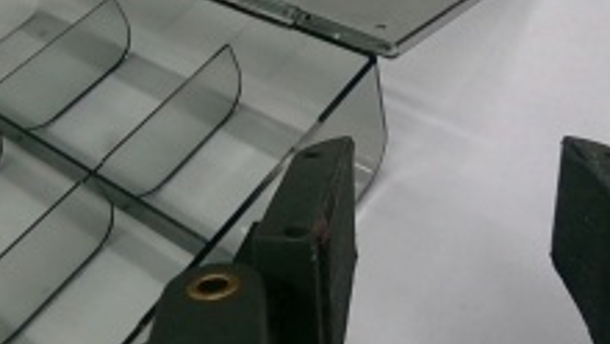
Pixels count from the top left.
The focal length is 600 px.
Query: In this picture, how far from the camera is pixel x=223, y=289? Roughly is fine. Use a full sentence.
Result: The camera's distance to pixel x=223, y=289 comes out to 70 mm.
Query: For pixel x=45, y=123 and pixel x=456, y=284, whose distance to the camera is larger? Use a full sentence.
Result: For pixel x=45, y=123 versus pixel x=456, y=284, the deeper object is pixel x=45, y=123.
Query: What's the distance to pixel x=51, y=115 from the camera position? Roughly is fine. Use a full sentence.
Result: Pixel x=51, y=115 is at a depth of 236 mm.
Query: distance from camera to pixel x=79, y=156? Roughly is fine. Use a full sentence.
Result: Pixel x=79, y=156 is at a depth of 223 mm.
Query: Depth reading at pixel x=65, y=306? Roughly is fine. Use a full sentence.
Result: Looking through the camera, pixel x=65, y=306 is about 187 mm away.
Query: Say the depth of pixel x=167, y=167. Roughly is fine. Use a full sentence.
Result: Pixel x=167, y=167 has a depth from the camera of 206 mm.
